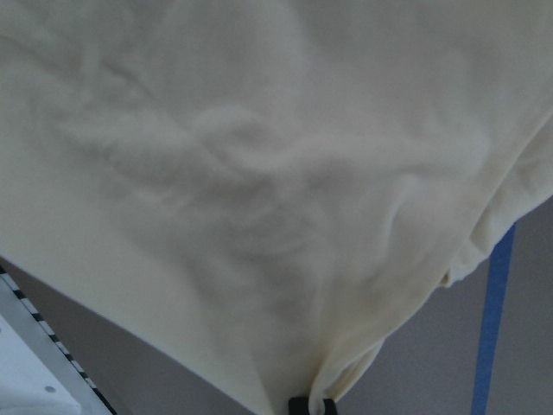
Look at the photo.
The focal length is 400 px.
Measured in 3D, the distance from the spot at pixel (353,353) to the spot at pixel (78,15) is 17.0cm.
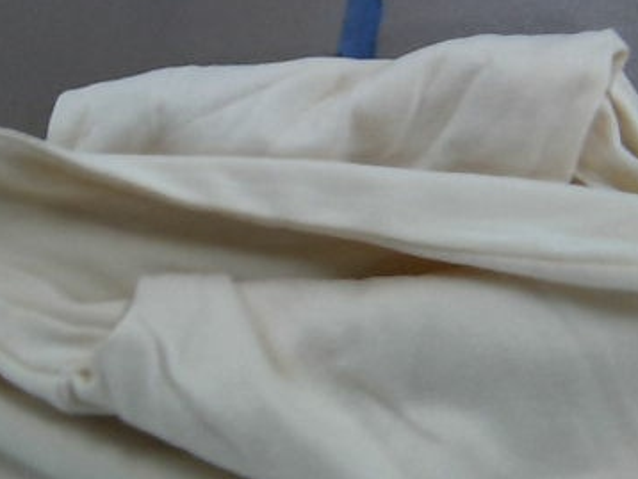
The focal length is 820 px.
Measured in 3D, the distance from the spot at pixel (469,212) to the spot at pixel (0,467) is 11.5cm.
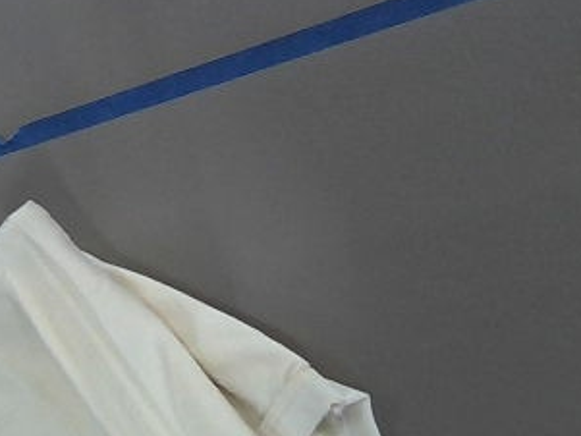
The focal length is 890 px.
Measured in 3D, the distance from the spot at pixel (271,217) to the spot at pixel (157,228) is 4.8cm.
